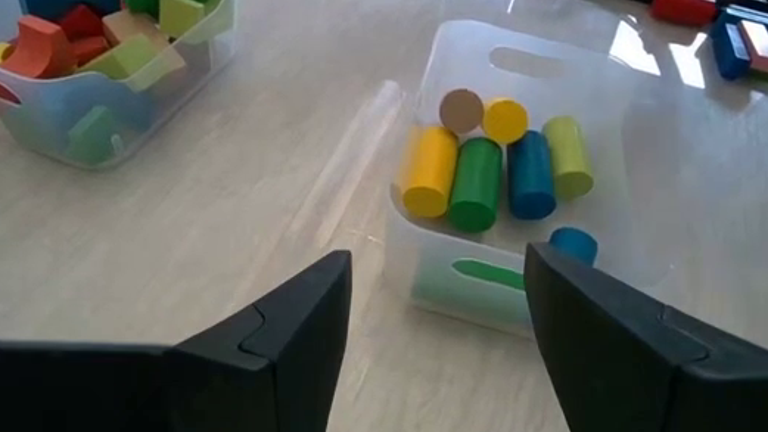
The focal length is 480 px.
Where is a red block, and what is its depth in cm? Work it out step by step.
Location: (683, 9)
Edge pixels: (653, 1), (713, 16)
Span in pixels = √((713 − 653)² + (16 − 1)²) = 62 px
Real span ≈ 7.0 cm
Distance from the camera = focal length × real span / span in pixels = 480 × 7.0 / 62 = 54.2 cm
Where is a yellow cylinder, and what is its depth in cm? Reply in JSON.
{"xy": [560, 129], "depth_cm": 34.9}
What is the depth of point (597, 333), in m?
0.074
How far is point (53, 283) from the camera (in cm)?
26.5
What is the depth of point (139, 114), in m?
0.327
